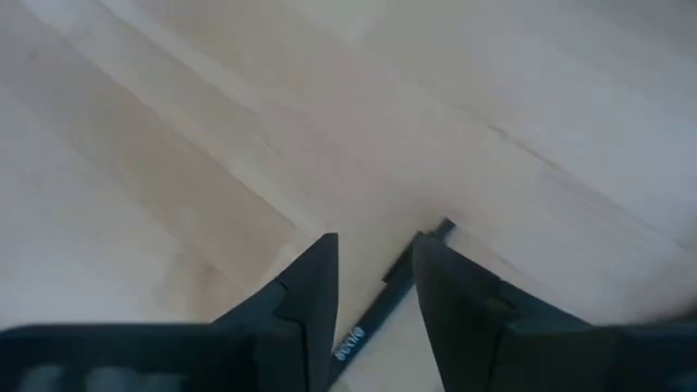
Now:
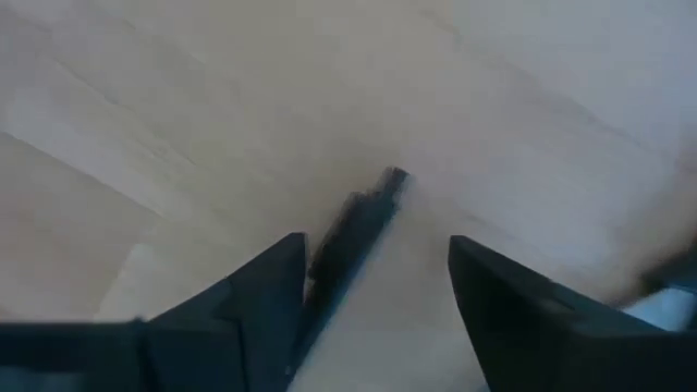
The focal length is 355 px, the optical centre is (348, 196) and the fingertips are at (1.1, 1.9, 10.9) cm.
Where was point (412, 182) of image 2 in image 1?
[457, 230]
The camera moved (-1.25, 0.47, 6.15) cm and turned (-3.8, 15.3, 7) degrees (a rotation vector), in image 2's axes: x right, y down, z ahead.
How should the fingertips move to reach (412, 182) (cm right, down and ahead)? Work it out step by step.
Match in image 1: (457, 230)
Lens distortion: small
With the camera's turn undone = (457, 230) rotated by (3.8, -15.3, -7) degrees = (361, 198)
Shift in x = 361 - 412 = -51 px
Pixels from centre = 361 - 348 = 13 px
Depth = (focal length * move right - pixels from centre * move ahead) / shift = (355 * (-1.25) - 13 * 6.15) / (-51) = (-443.75 - 79.95) / (-51) = -523.7 / (-51) = 10.3 cm
Right of the camera = (x - centre x) * depth / focal length = (412 - 348) * 10.3 / 355 = 1.9 cm
Down from the camera = (y - centre y) * depth / focal length = (182 - 196) * 10.3 / 355 = -0.4 cm
From the fingertips = (right, down, depth) - fingertips = (1.9, -0.4, 10.3) - (1.1, 1.9, 10.9) = (0.8, -2.3, -0.6) cm
Between the fingers? no
